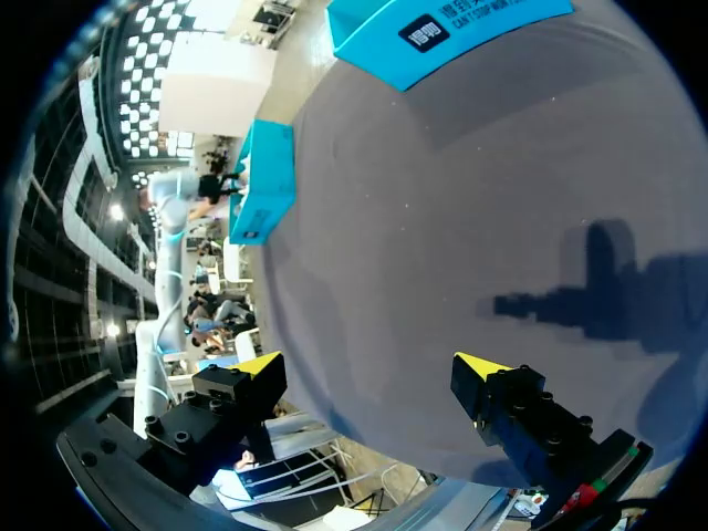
point (443, 253)–point (377, 156) distance (inches):
8.0
point (443, 253) depth value (inches):
11.1
greater camera distance (point (449, 144), point (341, 297)):
point (341, 297)
straight-line distance point (374, 306) to point (468, 314) (inches):
6.5
viewer distance to point (184, 157) (inches):
197.3
distance camera to point (377, 156) (inches):
14.1
